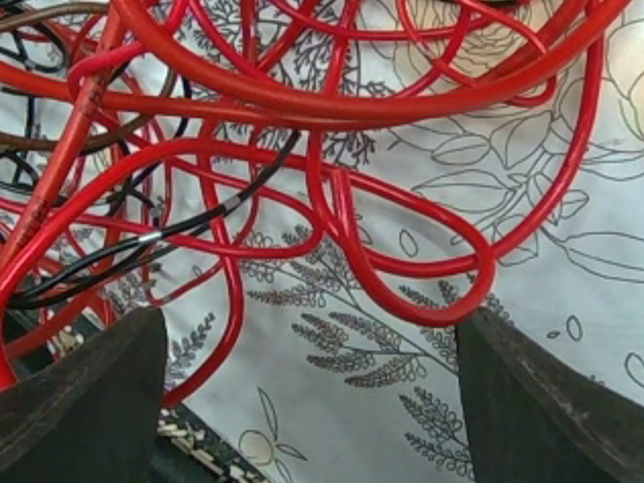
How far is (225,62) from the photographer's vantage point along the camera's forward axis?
16.9 cm

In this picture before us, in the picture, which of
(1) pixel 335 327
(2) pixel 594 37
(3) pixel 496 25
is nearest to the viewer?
(2) pixel 594 37

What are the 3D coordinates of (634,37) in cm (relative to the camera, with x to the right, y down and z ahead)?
(5.4, -3.5, 13.6)

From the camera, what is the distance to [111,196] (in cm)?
17.7

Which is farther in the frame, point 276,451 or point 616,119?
point 276,451

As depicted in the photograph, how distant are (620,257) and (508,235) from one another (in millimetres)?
21

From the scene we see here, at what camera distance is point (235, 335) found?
0.554 feet

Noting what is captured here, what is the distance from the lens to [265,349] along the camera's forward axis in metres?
0.173

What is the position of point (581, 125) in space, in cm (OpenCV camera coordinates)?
(4.5, -2.0, 13.9)

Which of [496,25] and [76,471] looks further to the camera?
[496,25]

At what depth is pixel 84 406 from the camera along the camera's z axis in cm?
9.9

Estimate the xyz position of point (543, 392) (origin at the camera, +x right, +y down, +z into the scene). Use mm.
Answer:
(28, 19, 100)

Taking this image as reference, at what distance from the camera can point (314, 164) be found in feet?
0.503

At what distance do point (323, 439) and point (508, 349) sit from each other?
0.063 m

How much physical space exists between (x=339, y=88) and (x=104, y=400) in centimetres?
7.9

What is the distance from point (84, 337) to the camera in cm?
20.5

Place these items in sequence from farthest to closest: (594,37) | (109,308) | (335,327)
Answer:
(109,308) > (335,327) > (594,37)

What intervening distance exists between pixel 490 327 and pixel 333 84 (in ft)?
0.190

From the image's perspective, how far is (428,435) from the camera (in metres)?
0.160

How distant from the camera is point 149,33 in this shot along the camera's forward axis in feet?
0.341

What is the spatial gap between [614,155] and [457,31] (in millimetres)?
37

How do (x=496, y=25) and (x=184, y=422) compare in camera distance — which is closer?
(x=496, y=25)

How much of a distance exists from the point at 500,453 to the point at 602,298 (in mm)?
41
